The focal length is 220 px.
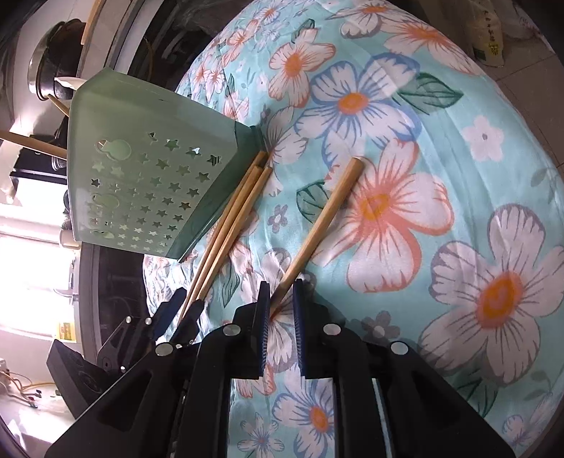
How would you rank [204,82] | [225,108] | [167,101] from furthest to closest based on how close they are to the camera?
[204,82], [225,108], [167,101]

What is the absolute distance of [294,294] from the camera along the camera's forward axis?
0.347 feet

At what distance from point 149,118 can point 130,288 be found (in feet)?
4.81

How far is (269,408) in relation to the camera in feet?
0.37

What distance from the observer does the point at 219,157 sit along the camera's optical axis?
0.14 meters

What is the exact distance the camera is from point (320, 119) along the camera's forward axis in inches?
4.50

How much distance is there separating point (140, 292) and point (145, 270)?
114.4 centimetres

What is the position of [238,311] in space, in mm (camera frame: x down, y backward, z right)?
(39, -99, -21)

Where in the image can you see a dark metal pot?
(52,58)

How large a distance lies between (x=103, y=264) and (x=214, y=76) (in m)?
1.28

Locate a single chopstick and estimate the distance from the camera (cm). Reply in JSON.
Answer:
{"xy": [325, 220], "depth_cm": 10.7}

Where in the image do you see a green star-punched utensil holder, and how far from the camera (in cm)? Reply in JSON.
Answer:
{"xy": [138, 177], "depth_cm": 13.7}

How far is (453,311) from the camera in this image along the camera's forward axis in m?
0.06

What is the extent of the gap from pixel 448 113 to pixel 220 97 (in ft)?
0.80

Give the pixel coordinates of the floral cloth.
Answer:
[462,141]

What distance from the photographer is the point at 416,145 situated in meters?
0.08

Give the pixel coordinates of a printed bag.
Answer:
(491,36)

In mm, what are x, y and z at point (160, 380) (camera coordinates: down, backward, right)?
(49, -51, -39)

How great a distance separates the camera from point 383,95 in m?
0.08

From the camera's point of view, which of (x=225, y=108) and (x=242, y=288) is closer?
(x=242, y=288)

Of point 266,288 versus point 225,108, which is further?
point 225,108

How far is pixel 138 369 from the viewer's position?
54 millimetres
